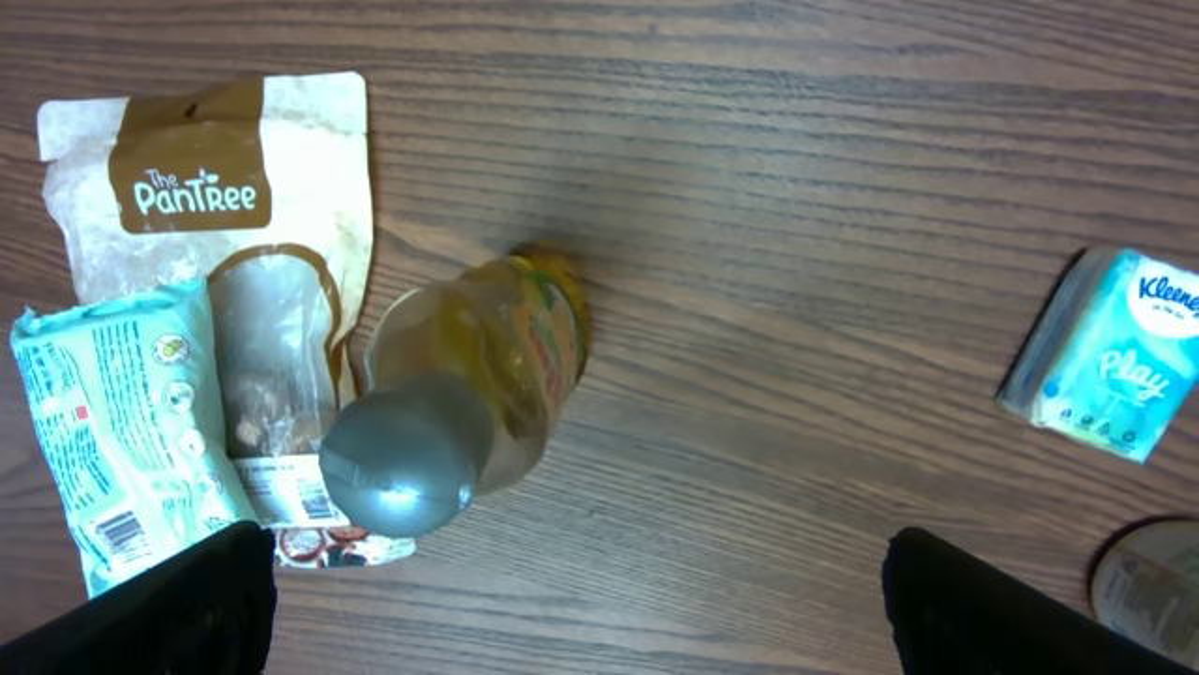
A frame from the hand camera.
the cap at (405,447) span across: 35 mm
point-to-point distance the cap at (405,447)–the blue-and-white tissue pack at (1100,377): 262 mm
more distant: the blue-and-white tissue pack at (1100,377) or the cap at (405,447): The blue-and-white tissue pack
